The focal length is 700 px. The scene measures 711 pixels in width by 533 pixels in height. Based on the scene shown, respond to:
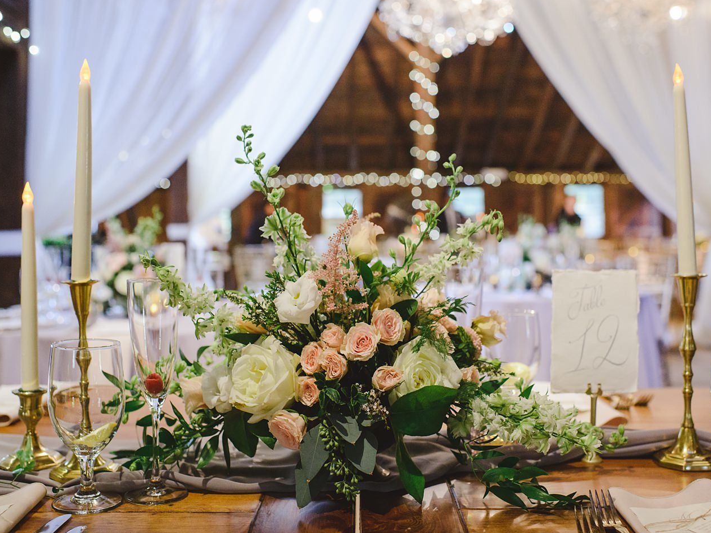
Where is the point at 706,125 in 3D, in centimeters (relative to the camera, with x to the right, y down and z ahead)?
(189, -76, 376)

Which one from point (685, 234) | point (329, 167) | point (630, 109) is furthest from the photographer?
point (329, 167)

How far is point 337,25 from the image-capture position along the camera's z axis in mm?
3229

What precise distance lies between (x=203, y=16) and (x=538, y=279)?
2.32 metres

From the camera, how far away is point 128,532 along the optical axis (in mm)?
843

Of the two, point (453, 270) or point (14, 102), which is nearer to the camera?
point (453, 270)

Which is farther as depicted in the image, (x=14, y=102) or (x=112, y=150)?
(x=14, y=102)

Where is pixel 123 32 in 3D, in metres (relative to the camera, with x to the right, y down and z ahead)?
(-0.88, -0.89, 2.68)

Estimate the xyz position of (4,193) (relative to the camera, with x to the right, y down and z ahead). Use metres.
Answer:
(-1.75, -0.37, 3.54)

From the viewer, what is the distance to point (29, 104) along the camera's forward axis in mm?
2947

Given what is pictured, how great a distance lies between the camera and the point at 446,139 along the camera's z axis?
13409mm

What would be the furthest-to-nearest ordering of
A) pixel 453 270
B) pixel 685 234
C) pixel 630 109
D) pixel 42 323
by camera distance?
pixel 630 109, pixel 42 323, pixel 453 270, pixel 685 234

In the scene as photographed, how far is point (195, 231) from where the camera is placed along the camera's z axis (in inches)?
192

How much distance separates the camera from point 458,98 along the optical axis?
503 inches

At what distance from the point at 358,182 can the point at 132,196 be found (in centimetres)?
1118

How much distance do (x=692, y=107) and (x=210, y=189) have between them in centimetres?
295

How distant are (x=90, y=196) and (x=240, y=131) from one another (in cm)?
326

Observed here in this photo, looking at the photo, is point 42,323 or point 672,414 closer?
point 672,414

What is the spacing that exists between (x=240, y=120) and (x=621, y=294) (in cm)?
324

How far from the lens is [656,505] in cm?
87

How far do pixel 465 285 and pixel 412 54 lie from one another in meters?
10.8

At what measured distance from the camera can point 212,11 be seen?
8.94ft

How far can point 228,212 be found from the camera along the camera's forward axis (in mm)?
13314
